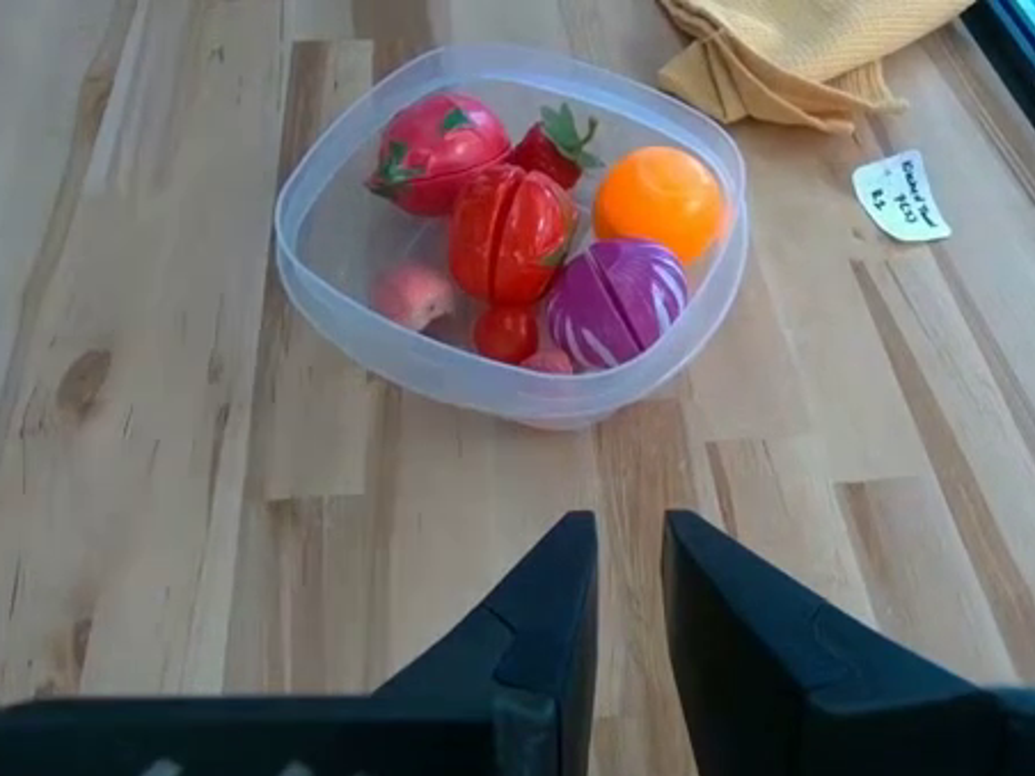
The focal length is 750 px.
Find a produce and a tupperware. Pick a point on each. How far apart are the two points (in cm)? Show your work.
Produce: pixel (617, 298), depth ≈ 27.5 cm
Tupperware: pixel (349, 236), depth ≈ 34.2 cm
Offset across the image ≈ 12.5 cm
Depth offset = 34.2 − 27.5 = 6.7 cm
Total distance = √(offset across the image² + depth offset²) = √(12.5² + 6.7²) = 14.2 cm
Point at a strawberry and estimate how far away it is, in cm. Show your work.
Pixel: (550, 152)
Edges: (529, 128), (601, 164)
Size in the image = √((601 − 529)² + (164 − 128)²) = 80 px
Real size ≈ 3.4 cm
Depth = focal length × real size ÷ size in the image = 750 × 3.4 ÷ 80 = 31.9 cm
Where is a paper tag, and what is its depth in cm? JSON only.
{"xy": [891, 186], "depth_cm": 38.5}
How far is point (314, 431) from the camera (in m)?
0.29
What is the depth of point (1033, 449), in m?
0.31
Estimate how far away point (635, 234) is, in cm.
30.6
